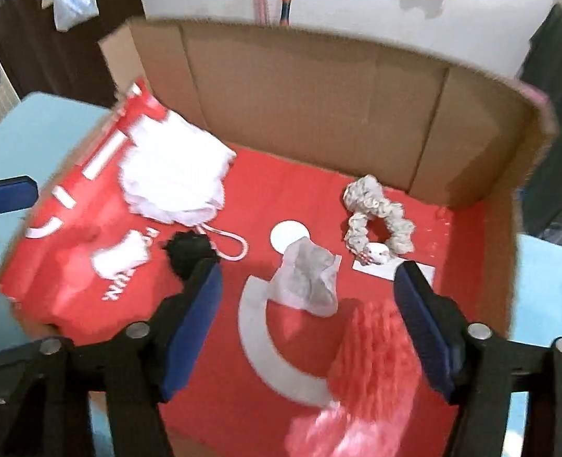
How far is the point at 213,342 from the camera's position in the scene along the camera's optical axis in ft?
0.735

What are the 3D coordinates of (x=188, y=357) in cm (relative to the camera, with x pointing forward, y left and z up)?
(8.3, 2.6, -3.7)

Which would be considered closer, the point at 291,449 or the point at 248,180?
the point at 291,449

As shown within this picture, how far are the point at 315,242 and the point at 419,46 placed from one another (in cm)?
108.4

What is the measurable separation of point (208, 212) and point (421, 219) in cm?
18.1

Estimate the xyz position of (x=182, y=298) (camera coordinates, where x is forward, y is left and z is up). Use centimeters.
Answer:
(9.3, 3.0, -2.2)

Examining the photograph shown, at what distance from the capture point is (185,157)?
0.793ft

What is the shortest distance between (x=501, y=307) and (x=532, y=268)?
131 mm

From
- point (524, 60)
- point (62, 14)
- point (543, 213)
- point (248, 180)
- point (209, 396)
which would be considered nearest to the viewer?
point (209, 396)

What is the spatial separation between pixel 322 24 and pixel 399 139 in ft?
3.627

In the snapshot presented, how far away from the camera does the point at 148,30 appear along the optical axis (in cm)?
23.2

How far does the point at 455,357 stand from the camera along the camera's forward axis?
0.066 meters

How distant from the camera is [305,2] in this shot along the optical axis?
1004 mm

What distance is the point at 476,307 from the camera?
0.612 ft

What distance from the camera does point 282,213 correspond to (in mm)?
276

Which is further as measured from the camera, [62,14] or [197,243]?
[62,14]

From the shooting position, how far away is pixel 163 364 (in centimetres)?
7.0

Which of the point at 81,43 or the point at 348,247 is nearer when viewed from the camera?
the point at 348,247

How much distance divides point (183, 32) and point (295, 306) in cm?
23.5

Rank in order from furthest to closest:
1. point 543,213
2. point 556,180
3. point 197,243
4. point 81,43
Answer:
1. point 81,43
2. point 543,213
3. point 556,180
4. point 197,243

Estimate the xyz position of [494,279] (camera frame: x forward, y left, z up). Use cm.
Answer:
(17.2, -13.5, -3.7)

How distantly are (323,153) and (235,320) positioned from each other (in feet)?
0.520

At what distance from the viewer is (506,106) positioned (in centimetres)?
15.7
